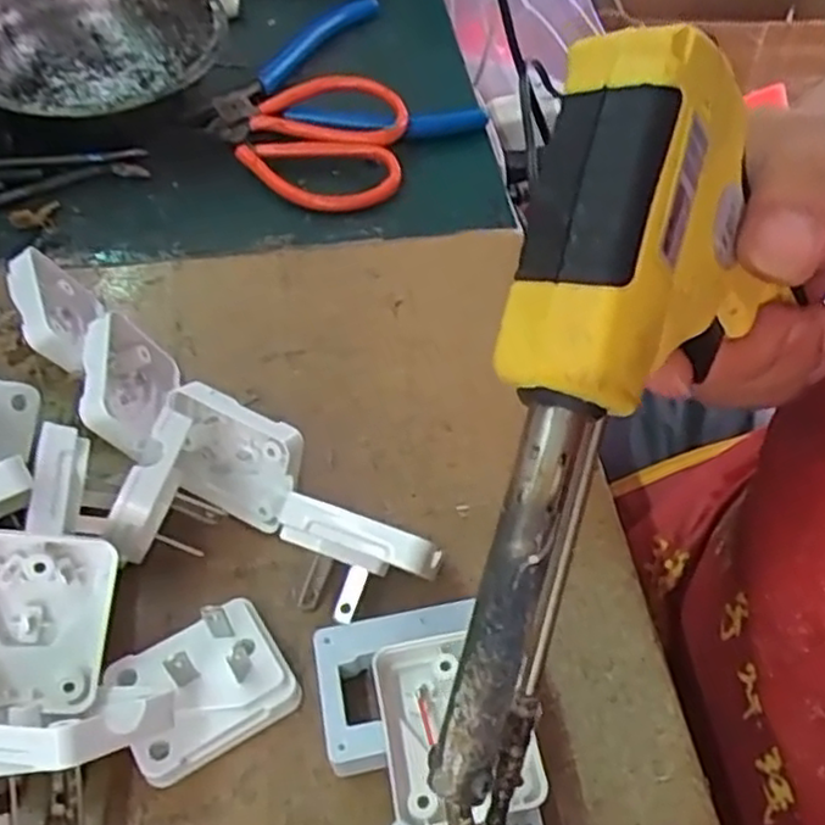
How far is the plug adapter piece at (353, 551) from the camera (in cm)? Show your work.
Endpoints: (279, 518), (436, 575)
True span ≈ 5.1 cm
Span in pixels = √((436 − 279)² + (575 − 518)²) = 167 px
Focal length ≈ 810 px
Distance from the camera = focal length × true span ÷ span in pixels = 810 × 5.1 ÷ 167 = 24.7 cm
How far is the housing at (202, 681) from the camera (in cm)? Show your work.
Endpoints: (130, 752), (285, 658)
True span ≈ 5.3 cm
Span in pixels = √((285 − 130)² + (752 − 658)²) = 181 px
Distance from the camera = focal length × true span ÷ span in pixels = 810 × 5.3 ÷ 181 = 23.7 cm
